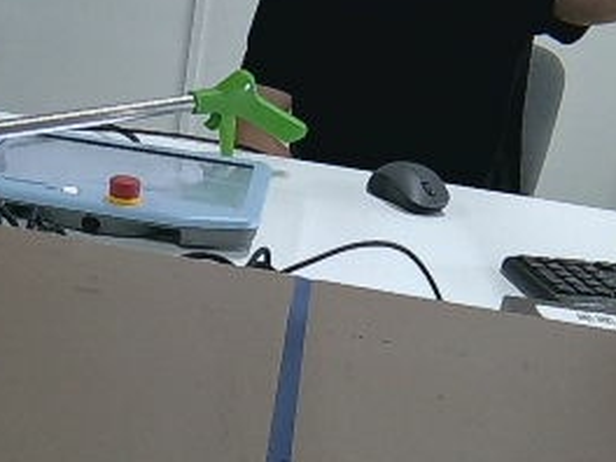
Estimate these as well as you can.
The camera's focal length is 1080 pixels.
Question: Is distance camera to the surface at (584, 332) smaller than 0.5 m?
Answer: Nope

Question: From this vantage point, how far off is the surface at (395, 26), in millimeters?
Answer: 1649

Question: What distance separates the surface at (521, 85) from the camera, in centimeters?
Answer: 165.9

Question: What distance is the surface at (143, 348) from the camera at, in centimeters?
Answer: 53.3

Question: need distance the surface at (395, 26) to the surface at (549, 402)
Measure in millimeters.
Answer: 1155

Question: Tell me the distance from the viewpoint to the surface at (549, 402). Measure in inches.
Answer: 22.0

